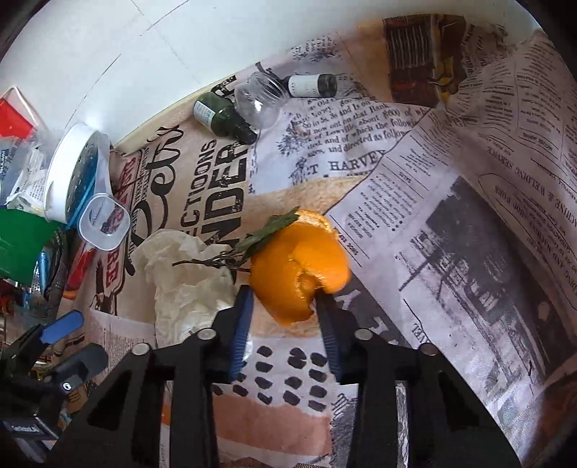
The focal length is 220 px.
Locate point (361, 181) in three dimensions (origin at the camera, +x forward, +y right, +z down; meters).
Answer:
(0.148, 0.057, -0.041)

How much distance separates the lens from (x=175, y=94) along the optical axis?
26.1 centimetres

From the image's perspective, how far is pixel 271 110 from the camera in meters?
0.216

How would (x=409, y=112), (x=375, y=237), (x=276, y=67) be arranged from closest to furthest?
(x=375, y=237)
(x=409, y=112)
(x=276, y=67)

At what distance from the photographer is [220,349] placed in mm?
74

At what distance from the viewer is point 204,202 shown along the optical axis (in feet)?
0.652

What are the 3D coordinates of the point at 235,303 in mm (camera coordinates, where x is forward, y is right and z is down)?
(100, -22, 31)

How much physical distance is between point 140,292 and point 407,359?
22.9 cm

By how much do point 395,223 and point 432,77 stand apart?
17.2cm

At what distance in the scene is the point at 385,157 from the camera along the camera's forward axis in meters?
0.147

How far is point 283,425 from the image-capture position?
103 millimetres

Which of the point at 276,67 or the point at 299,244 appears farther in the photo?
the point at 276,67

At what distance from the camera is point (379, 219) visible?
0.134 meters

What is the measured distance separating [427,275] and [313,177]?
0.352ft

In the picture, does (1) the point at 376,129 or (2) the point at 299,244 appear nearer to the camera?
(2) the point at 299,244

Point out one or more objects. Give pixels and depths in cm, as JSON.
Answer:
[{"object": "orange peel", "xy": [299, 266], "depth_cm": 10.6}]

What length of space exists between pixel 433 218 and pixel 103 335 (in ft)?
1.177

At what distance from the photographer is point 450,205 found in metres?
0.118
